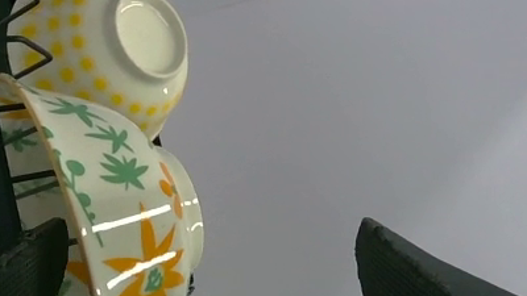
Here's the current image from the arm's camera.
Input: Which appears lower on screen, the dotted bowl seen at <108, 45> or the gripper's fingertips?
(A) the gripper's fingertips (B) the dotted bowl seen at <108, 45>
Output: (A)
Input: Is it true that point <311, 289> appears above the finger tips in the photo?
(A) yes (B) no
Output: (B)
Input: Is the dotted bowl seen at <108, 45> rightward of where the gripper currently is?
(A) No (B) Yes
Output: (A)
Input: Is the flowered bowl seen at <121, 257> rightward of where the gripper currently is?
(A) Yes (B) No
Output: (B)
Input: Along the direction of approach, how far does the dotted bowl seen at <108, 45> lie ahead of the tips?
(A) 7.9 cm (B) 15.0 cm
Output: (B)
